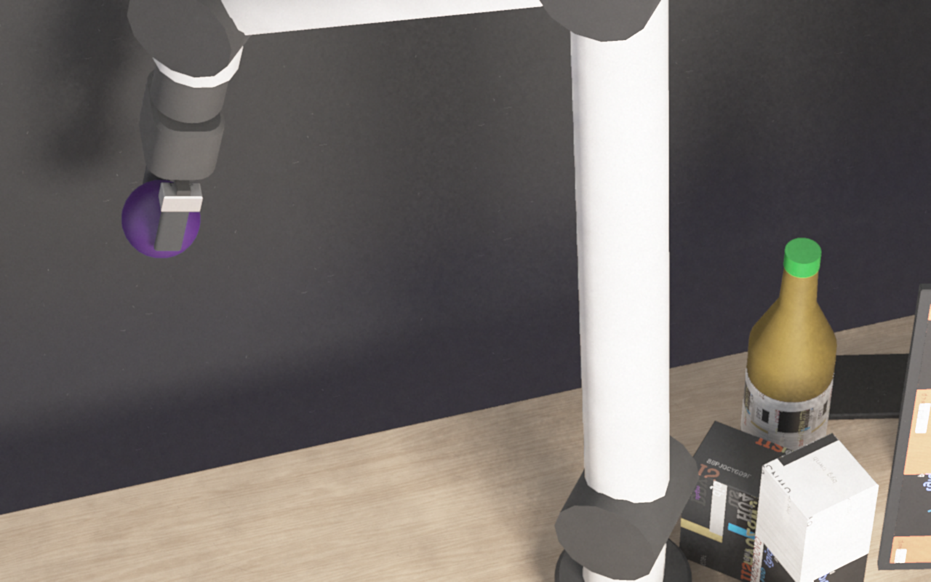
Work out how far point (370, 255) is from the bottle at (790, 358). Use m.
Answer: The distance is about 0.5 m.
Camera-to-box at (726, 500) range? Use m.
Answer: 2.7 m from the camera.
depth from camera for the bottle at (790, 358)
Use m.
Answer: It's 2.6 m away.
Estimate the distance between the camera and point (750, 324). Use m.
Answer: The depth is 3.2 m.
Tell me how far into the scene point (572, 249) sits, measured from the camera. Use m.
Answer: Its depth is about 3.0 m.
I want to know how far the box at (726, 500) is from point (750, 324). Use m.
Answer: I get 0.5 m.
